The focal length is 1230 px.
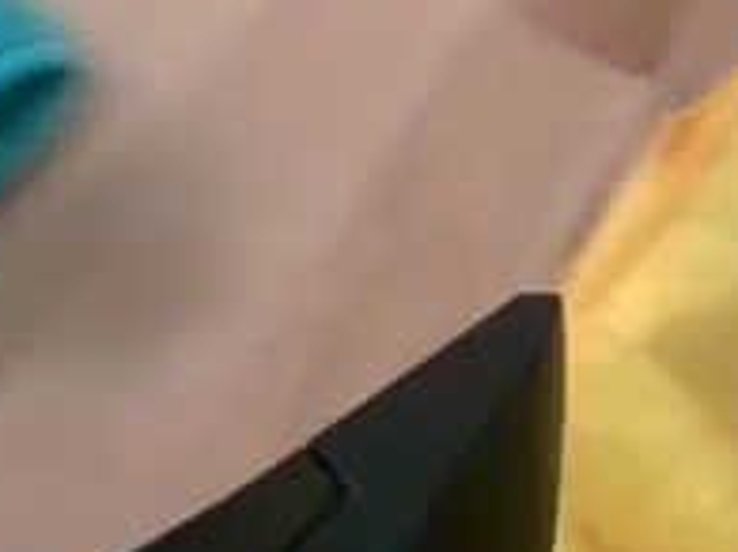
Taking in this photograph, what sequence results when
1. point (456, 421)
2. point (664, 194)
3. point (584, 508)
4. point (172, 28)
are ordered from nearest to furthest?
1. point (456, 421)
2. point (584, 508)
3. point (664, 194)
4. point (172, 28)

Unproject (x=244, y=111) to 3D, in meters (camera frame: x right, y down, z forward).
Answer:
(-0.026, -0.036, 0.276)

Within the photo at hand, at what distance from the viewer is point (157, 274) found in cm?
25.9

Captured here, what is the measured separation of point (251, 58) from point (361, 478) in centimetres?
21.8

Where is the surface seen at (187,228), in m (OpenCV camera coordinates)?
(-0.035, -0.010, 0.264)

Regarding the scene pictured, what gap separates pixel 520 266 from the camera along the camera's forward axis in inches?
10.15

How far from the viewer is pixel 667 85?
10.94 inches

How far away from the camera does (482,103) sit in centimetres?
27.6

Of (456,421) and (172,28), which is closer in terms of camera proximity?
(456,421)

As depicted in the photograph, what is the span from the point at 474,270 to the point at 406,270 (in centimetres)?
1.4

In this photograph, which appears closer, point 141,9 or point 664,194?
point 664,194

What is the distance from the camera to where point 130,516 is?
0.238 meters

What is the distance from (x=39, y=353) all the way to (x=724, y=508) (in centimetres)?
13.1

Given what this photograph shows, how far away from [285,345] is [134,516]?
40 millimetres

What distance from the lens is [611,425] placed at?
0.226 m

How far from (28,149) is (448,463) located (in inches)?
7.84

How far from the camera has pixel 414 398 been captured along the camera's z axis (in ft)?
0.280

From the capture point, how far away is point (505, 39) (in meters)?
0.284

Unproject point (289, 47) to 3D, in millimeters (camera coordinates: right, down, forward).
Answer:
(-17, -52, 284)

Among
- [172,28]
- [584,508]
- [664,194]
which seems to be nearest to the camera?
[584,508]

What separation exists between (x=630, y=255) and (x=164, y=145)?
0.329 feet

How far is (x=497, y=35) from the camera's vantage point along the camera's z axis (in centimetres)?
28.5

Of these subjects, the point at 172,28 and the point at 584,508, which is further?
the point at 172,28
